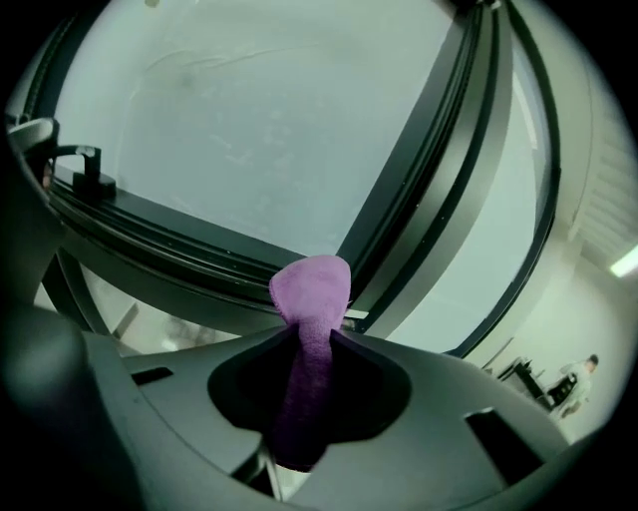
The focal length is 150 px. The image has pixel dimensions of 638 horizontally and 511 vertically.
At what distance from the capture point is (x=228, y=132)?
126mm

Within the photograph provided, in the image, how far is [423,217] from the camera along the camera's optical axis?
12.7 centimetres

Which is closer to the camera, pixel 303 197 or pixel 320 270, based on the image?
pixel 320 270

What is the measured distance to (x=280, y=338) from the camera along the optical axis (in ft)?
0.267

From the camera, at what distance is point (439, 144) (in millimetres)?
106

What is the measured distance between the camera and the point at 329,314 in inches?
4.05

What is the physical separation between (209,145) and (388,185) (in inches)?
8.40

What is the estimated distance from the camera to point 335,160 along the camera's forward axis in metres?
0.161

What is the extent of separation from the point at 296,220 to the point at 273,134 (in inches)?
4.18

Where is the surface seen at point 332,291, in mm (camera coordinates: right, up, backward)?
(9, -29, -113)

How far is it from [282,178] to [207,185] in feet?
0.312

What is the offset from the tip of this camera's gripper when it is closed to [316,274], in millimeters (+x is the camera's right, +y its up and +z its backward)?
(4, 37, -13)

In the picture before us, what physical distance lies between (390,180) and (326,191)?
0.077 meters

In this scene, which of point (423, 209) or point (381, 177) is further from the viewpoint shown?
point (381, 177)

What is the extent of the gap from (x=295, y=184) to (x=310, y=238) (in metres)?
0.074

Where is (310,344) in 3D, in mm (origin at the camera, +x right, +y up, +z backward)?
(-7, -62, -94)

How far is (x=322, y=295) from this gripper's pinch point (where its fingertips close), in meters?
0.024

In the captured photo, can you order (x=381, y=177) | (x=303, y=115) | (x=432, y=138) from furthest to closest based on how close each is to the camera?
1. (x=381, y=177)
2. (x=303, y=115)
3. (x=432, y=138)

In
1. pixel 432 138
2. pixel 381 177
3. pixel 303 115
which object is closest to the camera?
pixel 432 138

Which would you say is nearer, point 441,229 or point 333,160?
point 441,229

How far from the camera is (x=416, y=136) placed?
0.415 feet

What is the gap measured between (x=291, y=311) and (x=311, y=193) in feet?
0.453

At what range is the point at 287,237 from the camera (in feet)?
0.661

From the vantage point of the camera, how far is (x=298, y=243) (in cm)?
20.8

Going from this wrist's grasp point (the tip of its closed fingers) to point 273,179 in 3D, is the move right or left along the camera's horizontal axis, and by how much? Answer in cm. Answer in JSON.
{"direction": "left", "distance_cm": 4.8}

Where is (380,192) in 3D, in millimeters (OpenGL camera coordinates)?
(72, 75, -166)
